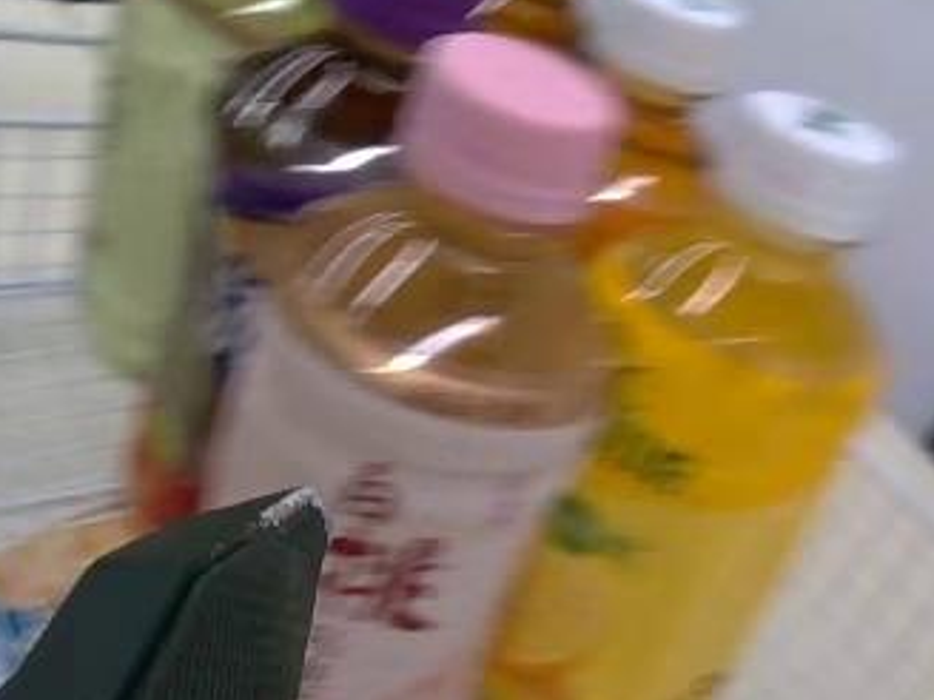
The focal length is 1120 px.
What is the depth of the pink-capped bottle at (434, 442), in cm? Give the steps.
Physical span ≈ 5.5 cm
Edges: (242, 362), (554, 492)
Span in pixels = √((554 - 242)² + (492 - 362)²) = 338 px
Distance = focal length × physical span / span in pixels = 1120 × 5.5 / 338 = 18.2 cm
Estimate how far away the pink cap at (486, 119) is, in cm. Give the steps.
Physical span ≈ 3.2 cm
Edges: (411, 90), (607, 166)
Span in pixels = √((607 - 411)² + (166 - 90)²) = 210 px
Distance = focal length × physical span / span in pixels = 1120 × 3.2 / 210 = 17.1 cm
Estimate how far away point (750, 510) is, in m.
0.243
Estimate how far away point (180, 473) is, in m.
0.236
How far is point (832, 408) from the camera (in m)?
0.237
